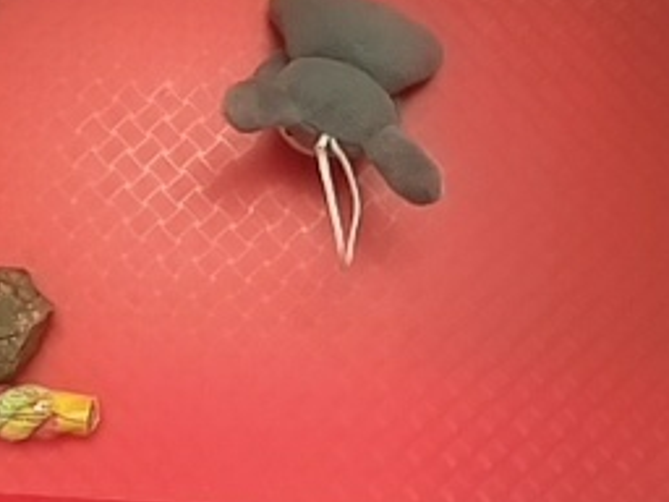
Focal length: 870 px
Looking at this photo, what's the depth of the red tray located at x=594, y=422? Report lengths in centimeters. About 30.9 centimeters
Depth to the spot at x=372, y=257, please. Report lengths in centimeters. About 30.1 centimeters
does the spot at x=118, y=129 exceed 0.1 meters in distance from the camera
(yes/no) Yes
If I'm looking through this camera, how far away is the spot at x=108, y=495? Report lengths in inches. About 10.7 inches
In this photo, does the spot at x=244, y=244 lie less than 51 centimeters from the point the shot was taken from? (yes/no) Yes
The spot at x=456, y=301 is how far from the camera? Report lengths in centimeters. About 30.4 centimeters
